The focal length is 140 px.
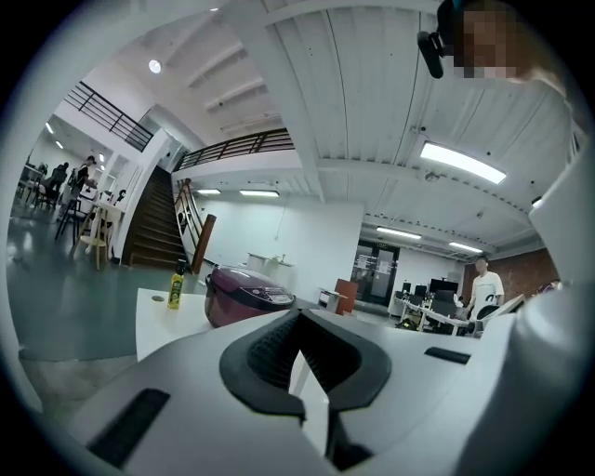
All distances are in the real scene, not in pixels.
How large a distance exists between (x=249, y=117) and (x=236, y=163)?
169.28 inches

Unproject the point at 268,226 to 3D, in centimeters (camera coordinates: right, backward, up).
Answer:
(-76.4, -370.1, 36.6)

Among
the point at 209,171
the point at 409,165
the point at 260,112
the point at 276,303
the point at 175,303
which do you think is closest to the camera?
the point at 276,303

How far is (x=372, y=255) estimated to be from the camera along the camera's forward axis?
16.409ft

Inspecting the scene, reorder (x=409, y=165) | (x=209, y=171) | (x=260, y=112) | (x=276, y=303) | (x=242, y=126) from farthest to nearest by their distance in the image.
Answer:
(x=242, y=126), (x=260, y=112), (x=209, y=171), (x=409, y=165), (x=276, y=303)

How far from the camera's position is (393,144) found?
57.12 inches

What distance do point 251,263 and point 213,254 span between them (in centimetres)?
198.5

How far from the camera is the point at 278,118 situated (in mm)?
4645

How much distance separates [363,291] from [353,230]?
3111mm

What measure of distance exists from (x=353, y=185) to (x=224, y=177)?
3136 mm

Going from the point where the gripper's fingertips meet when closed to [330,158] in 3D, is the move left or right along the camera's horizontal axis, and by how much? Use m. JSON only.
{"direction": "right", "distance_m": 0.555}

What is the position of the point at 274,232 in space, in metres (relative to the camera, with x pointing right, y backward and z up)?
(-0.571, -3.597, 0.185)

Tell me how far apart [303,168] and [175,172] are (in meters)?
5.397

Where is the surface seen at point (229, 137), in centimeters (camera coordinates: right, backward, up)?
(-341.6, -578.1, 521.6)

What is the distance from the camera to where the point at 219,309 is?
38.9 cm

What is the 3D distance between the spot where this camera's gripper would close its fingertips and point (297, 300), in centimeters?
312.7

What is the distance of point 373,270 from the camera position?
4896 millimetres

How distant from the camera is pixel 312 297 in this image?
2.968 metres

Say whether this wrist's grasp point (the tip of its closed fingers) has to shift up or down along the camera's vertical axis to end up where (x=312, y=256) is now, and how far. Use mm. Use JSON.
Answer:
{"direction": "down", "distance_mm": 314}

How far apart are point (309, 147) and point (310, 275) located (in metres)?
2.491

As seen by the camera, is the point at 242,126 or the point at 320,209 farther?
the point at 242,126

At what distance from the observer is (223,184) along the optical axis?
4.113m

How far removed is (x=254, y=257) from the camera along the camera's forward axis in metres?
3.026

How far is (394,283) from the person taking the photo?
4.368 meters

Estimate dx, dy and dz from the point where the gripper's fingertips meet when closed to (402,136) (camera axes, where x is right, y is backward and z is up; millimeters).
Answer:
(1312, -1169, 1360)

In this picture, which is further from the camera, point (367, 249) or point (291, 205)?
point (367, 249)
